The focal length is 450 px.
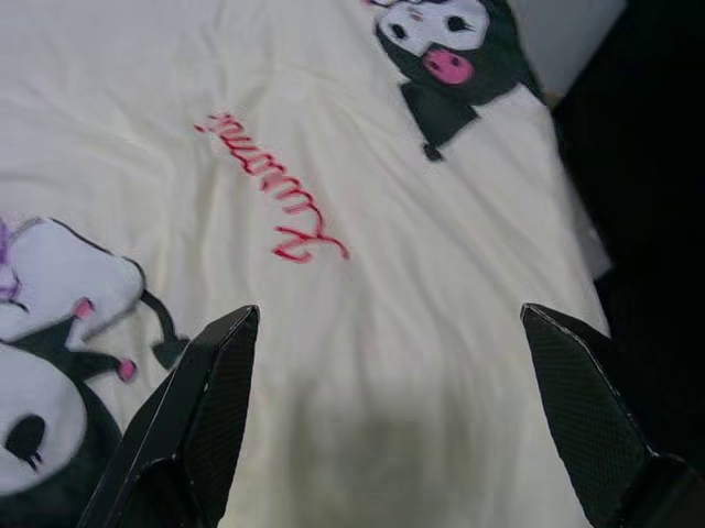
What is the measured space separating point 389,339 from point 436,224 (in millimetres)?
103

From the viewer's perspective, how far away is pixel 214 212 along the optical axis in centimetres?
29.5

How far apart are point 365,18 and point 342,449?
1.233ft

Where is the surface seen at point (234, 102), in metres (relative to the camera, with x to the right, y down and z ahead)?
(-0.096, -0.126, 0.359)

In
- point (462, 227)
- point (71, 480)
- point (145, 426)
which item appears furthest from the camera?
point (462, 227)

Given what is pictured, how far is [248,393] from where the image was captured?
0.332ft

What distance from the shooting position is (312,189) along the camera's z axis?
324 millimetres

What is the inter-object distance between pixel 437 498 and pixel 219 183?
245mm

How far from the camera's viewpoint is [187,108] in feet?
1.103

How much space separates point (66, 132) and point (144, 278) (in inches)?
4.81

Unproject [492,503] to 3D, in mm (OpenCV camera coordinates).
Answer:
(83, 146, 265)

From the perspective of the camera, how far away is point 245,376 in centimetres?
10.0

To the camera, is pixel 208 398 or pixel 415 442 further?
pixel 415 442

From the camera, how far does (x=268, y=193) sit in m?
0.313

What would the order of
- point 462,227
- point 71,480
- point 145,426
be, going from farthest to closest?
point 462,227 → point 71,480 → point 145,426

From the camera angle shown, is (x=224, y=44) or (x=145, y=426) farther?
(x=224, y=44)

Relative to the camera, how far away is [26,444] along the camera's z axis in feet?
0.713

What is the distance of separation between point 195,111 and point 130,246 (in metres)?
0.127

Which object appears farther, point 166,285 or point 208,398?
point 166,285

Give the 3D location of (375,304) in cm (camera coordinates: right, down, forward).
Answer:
(1.4, 2.9, 28.8)

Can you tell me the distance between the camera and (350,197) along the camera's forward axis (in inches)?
12.99

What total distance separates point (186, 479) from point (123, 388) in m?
0.195

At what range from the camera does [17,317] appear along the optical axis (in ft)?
0.778
